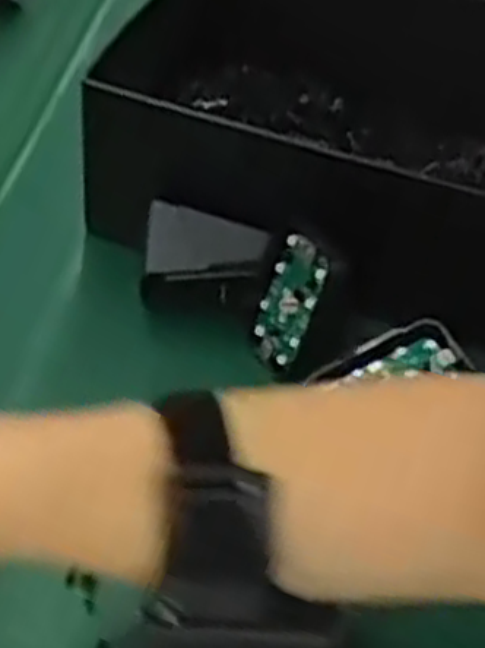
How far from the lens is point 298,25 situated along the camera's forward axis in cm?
61.5

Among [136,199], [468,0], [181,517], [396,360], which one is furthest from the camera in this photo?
[468,0]

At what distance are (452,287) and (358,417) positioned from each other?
0.17 meters

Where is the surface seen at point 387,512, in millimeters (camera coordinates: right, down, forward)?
(46, 60, 330)

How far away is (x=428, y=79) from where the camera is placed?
649mm

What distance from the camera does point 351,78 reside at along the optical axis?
62.8cm

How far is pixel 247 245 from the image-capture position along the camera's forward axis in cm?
49.5

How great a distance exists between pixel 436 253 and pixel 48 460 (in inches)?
9.28

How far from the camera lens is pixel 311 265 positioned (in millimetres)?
468

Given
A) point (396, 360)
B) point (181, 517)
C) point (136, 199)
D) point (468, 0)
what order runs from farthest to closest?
point (468, 0) → point (136, 199) → point (396, 360) → point (181, 517)

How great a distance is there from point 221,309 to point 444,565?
0.21m

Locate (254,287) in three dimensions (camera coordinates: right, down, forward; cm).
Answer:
(0.6, -1.7, 50.3)

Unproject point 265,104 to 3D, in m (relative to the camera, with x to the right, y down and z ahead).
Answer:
(0.013, -0.119, 0.591)

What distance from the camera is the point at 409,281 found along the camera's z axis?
1.623 ft

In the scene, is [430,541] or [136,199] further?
[136,199]

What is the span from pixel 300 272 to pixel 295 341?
3.1cm

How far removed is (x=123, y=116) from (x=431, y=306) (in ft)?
0.55

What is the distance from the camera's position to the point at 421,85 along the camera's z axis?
64.4cm

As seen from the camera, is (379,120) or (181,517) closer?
(181,517)

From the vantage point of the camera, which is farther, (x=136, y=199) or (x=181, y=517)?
(x=136, y=199)

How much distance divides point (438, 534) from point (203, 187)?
229 mm

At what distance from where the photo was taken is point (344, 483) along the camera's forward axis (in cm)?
32.9

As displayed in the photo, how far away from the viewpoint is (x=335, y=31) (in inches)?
24.56
